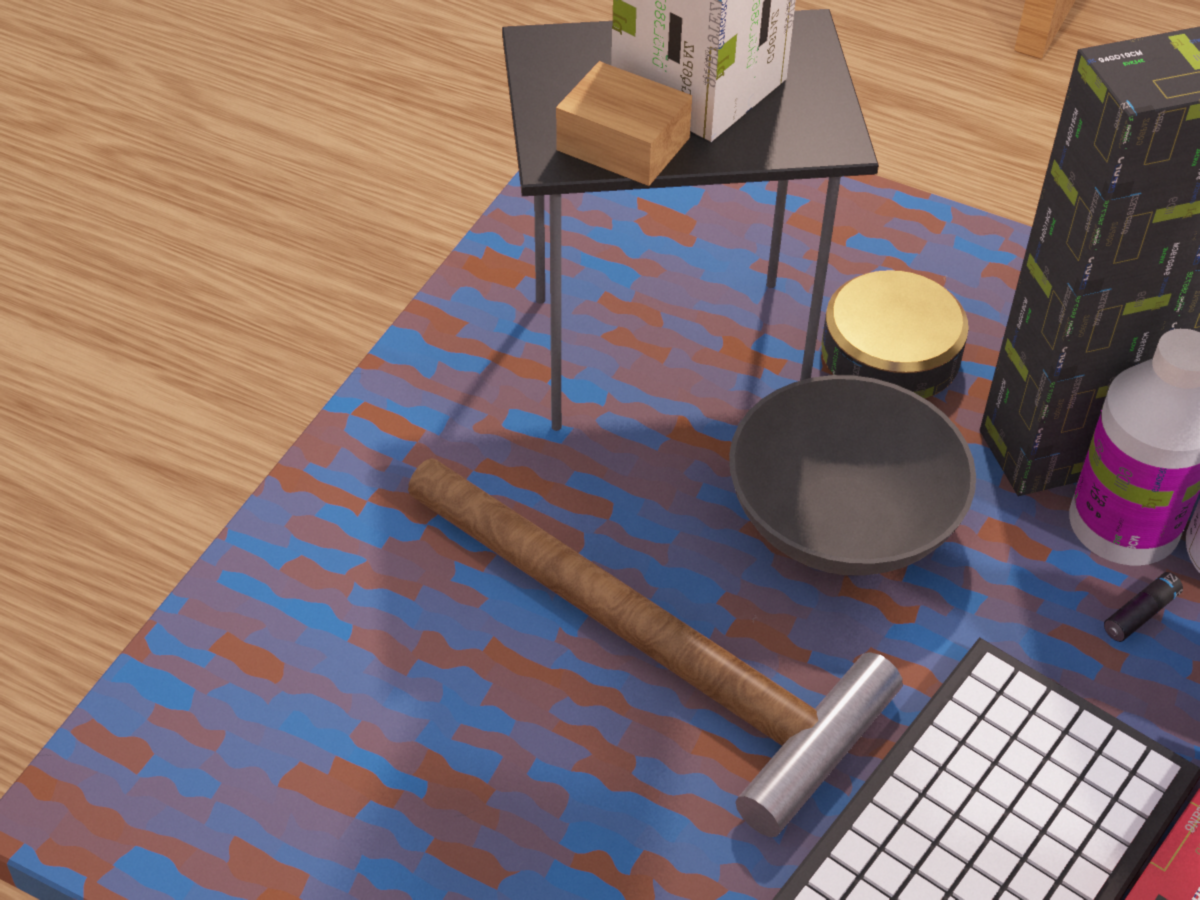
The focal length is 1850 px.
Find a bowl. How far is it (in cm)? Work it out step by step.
Position in the image: (851, 474)
Edges: (731, 475), (975, 475)
Span in pixels = 975 - 731 = 244 px
Actual span ~ 13.3 cm
Distance = focal length * actual span / span in pixels = 1850 * 13.3 / 244 = 100.8 cm
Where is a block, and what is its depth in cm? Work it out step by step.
Position in the image: (623, 122)
Edges: (564, 99), (682, 145)
Span in pixels = sqrt((682 - 564)**2 + (145 - 99)**2) = 127 px
Actual span ~ 6.4 cm
Distance = focal length * actual span / span in pixels = 1850 * 6.4 / 127 = 93.2 cm
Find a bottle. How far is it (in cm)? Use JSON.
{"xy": [1144, 458], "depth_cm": 96.4}
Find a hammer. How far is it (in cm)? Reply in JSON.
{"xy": [682, 651], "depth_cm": 95.7}
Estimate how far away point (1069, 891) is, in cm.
87.9
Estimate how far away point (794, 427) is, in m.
1.061
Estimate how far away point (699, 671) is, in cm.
95.2
